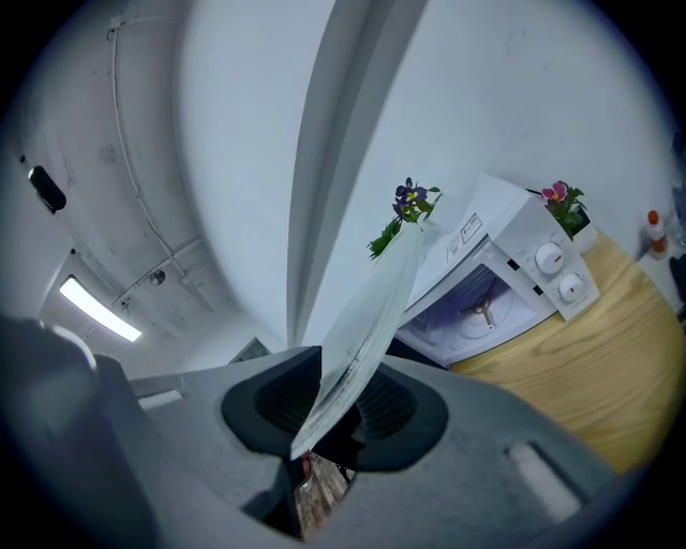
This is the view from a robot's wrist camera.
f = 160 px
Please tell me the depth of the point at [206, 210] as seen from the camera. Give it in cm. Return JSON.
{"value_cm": 106}
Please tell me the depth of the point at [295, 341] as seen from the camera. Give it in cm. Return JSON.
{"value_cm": 232}
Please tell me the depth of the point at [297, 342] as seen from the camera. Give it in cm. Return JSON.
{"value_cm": 231}
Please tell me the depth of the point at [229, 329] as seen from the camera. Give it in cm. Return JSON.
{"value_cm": 264}
